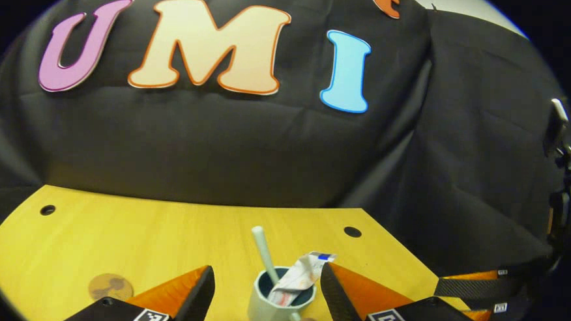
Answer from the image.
The actual distance between the point at [377, 71] and the point at [261, 211] is close to 59.5 cm.
The camera's distance to the point at [261, 211] comes out to 55.5 cm.
The camera's distance to the point at [249, 282] comes out to 29.5 cm.
The scene depth at the point at [334, 309] is 9.3 cm.
The point at [208, 230] has a depth from the camera of 42.2 cm.
From the viewpoint of this photo, the point at [377, 71] is 54.8 cm away.
Looking through the camera, the point at [283, 312] is about 18.0 cm away.
